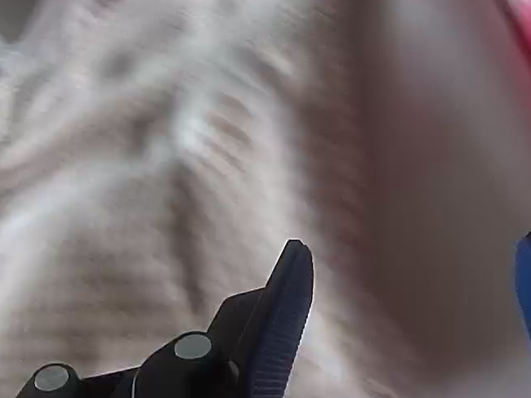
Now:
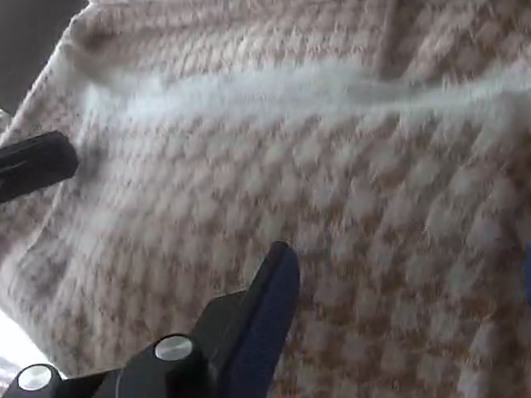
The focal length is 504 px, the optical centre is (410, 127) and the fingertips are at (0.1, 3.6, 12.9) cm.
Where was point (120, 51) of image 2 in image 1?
out of view
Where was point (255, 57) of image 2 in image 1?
[67, 183]
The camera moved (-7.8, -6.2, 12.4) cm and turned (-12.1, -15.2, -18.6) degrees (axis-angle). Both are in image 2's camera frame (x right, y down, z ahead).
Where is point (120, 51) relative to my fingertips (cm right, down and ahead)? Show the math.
Match in image 1: out of view, so can't triangulate
Depth ~ 28.6 cm
Right of the camera ~ -18.9 cm
Down from the camera ~ -5.0 cm
Offset = (right, down, depth) - fingertips = (-18.9, -5.0, 28.6) - (0.1, 3.6, 12.9) = (-19.0, -8.6, 15.7) cm
Between the fingers? no
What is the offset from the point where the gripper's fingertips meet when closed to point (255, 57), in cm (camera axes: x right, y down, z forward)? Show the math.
Match in image 1: (67, 183)
Lens distortion: too large to triangulate
Depth ~ 22.0 cm
Right of the camera ~ -7.1 cm
Down from the camera ~ -3.2 cm
Offset = (right, down, depth) - fingertips = (-7.1, -3.2, 22.0) - (0.1, 3.6, 12.9) = (-7.2, -6.8, 9.1) cm
Between the fingers? no
